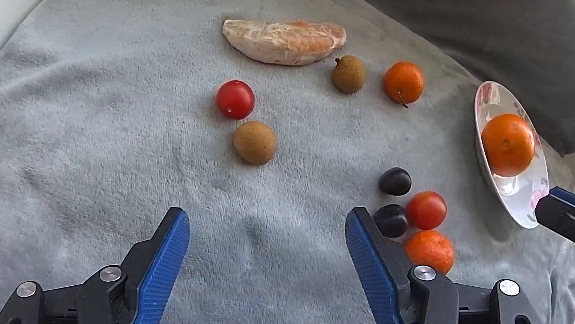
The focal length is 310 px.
<question>Edge to edge, how wide is the brown fruit at (252,140)? Answer in centimetres. No need to be exact. Leave out the unit.</question>
<answer>3</answer>
<question>Please tell me the depth of the red tomato at (236,97) as seen from the camera. Answer in centimetres. No need to be exact. Leave out the unit.</question>
<answer>19</answer>
<question>Is the red tomato at (236,97)'s width under 1 centimeter? (Y/N)</question>
<answer>N</answer>
<question>how far away is the red tomato at (236,97) from the brown fruit at (252,140)
Answer in centimetres. No need to be exact. Leave out the unit.</question>
<answer>3</answer>
